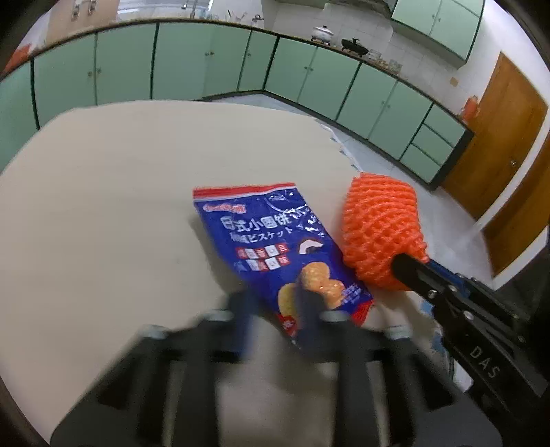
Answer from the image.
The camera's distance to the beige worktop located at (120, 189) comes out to 0.144 m.
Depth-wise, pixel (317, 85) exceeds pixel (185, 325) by 1.655 m.
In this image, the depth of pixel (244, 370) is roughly 0.092 m.
